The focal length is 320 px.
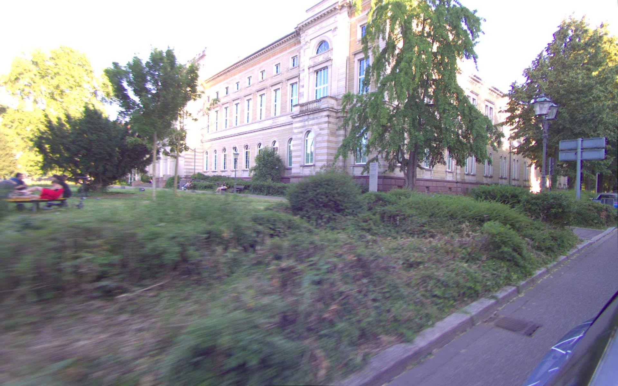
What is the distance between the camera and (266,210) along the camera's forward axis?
6.76m

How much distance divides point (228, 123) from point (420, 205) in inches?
1710

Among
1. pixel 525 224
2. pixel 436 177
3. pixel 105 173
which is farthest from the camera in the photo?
pixel 436 177

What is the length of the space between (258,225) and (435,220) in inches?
195

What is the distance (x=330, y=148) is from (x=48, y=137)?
21165 mm

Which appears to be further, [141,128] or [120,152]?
[120,152]

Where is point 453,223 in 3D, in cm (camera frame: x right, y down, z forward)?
(351, 77, 756)

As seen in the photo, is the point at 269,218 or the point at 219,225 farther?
the point at 269,218

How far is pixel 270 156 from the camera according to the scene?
36632 mm

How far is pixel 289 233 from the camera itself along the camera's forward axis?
20.7 ft

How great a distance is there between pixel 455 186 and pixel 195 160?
4075 centimetres

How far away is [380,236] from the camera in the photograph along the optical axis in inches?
246

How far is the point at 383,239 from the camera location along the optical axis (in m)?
7.27

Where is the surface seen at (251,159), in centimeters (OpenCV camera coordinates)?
(-728, -395, 4345)

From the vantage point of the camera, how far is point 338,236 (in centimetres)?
662

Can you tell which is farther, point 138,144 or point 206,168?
point 206,168

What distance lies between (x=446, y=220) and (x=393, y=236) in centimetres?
138

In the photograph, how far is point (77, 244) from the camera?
3.56 metres

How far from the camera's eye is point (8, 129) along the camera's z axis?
76.3 metres

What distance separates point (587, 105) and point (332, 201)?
2166 centimetres

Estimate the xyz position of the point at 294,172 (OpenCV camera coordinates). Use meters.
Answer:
(-1.12, -1.70, 33.57)

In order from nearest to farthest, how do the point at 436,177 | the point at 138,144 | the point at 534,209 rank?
the point at 534,209, the point at 138,144, the point at 436,177

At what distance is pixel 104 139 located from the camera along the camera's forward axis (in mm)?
20134
